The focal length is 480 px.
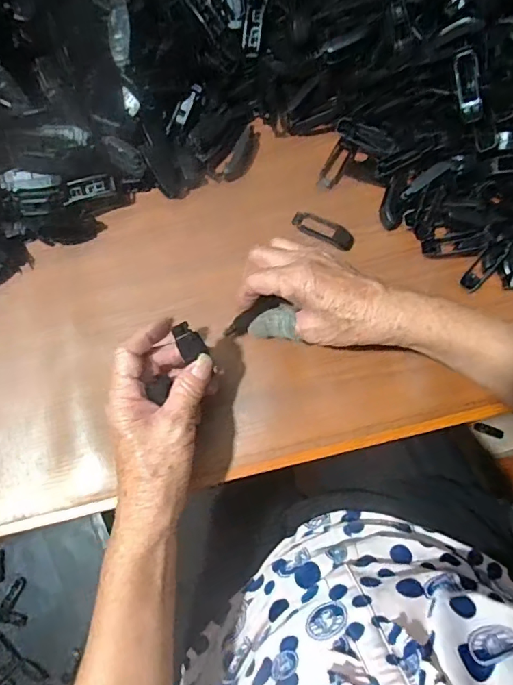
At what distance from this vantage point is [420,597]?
1.074ft

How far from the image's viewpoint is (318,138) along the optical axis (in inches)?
18.10

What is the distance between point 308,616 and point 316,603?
0.014 meters

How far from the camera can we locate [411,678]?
264 mm

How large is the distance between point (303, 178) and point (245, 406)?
0.729 feet

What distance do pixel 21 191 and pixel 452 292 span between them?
38.4cm

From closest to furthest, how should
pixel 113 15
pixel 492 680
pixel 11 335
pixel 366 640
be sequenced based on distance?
pixel 492 680 → pixel 366 640 → pixel 113 15 → pixel 11 335

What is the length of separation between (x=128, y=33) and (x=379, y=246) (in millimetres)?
269

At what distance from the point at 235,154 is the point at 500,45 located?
0.764ft

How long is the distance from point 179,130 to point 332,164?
0.473 ft

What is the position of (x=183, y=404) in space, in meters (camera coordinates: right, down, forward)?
(-0.050, 0.043, 0.330)

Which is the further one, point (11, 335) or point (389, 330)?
point (11, 335)

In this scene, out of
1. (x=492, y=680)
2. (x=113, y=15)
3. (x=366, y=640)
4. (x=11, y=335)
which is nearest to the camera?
(x=492, y=680)

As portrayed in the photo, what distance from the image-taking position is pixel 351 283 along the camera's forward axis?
35.0cm

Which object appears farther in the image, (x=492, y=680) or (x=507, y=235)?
(x=507, y=235)

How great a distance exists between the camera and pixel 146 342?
34.5cm

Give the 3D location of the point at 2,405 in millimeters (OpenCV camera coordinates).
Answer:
(-211, 53, 398)

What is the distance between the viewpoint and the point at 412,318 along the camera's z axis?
330mm

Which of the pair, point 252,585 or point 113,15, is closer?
point 113,15

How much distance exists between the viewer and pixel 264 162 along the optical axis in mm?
454

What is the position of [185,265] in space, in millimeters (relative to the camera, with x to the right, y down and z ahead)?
(-64, -69, 430)

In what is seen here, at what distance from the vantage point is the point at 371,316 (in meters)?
0.341

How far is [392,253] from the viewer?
43.4cm
